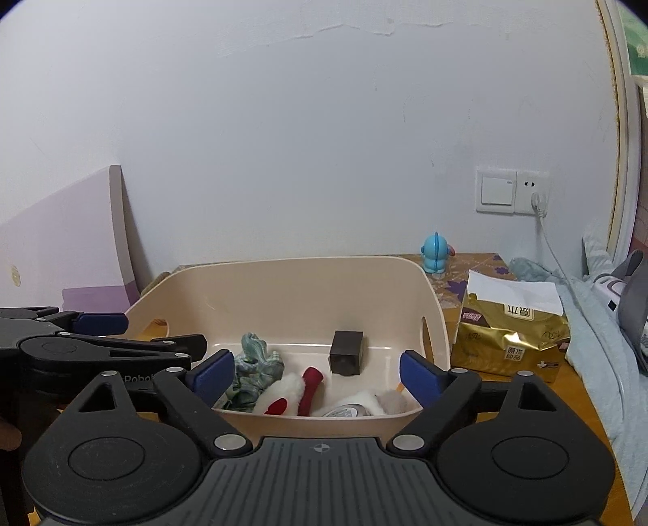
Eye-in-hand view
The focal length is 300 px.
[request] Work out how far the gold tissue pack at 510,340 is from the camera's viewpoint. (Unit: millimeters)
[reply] 261 mm
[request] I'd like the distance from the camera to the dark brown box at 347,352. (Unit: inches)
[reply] 12.5 in
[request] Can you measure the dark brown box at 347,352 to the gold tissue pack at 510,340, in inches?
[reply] 6.9 in
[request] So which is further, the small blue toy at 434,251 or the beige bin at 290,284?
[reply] The small blue toy
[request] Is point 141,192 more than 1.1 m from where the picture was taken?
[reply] No
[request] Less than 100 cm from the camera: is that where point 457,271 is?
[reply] Yes
